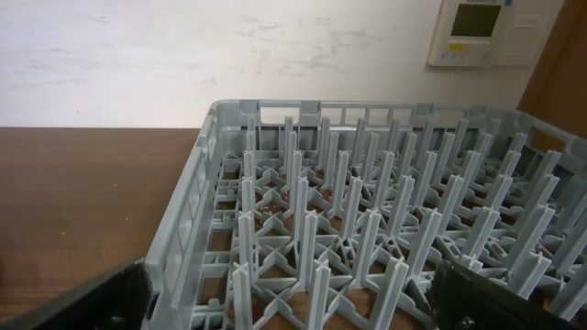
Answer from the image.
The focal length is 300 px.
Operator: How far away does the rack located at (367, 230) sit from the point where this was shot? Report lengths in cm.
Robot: 25.8 centimeters
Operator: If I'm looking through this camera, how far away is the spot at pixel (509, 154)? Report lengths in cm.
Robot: 42.2 centimeters
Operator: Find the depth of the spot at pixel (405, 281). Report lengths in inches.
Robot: 11.0 inches
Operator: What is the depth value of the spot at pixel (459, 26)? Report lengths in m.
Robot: 0.573 meters
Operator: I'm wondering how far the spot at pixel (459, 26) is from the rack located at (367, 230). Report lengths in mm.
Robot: 523 millimeters
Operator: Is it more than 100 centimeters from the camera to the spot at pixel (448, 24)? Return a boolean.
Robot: false
